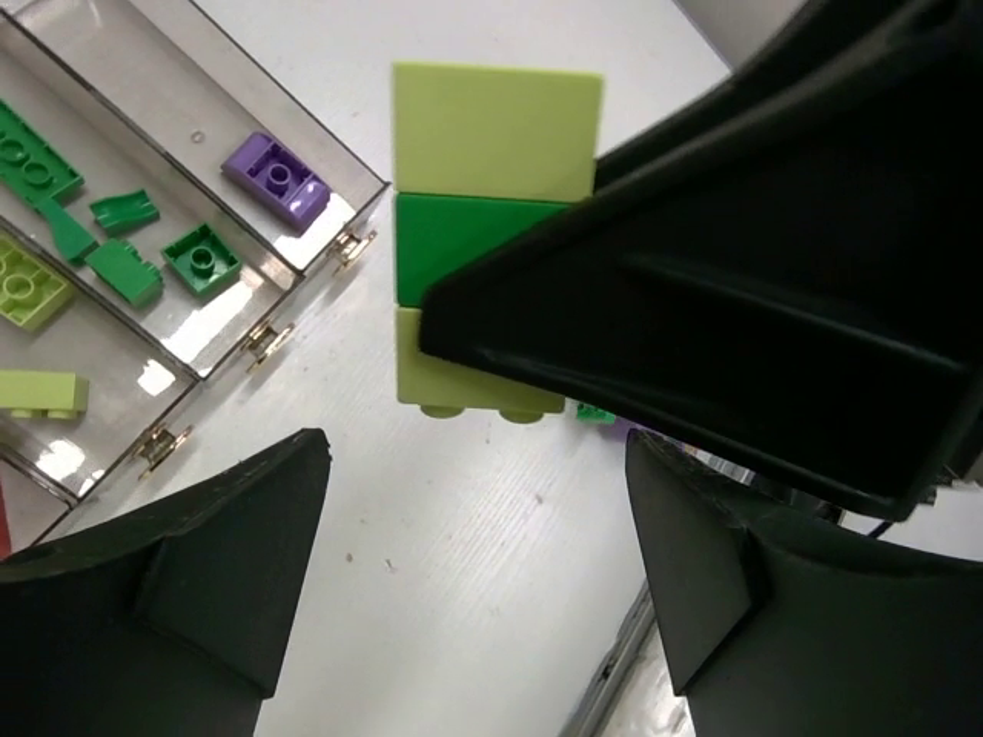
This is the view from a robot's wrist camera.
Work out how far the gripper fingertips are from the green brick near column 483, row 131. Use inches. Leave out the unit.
3.1
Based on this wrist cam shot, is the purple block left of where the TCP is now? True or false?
True
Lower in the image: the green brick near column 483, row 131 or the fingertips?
The fingertips
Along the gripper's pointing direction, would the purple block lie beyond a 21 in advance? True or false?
False
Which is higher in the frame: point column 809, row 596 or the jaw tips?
The jaw tips
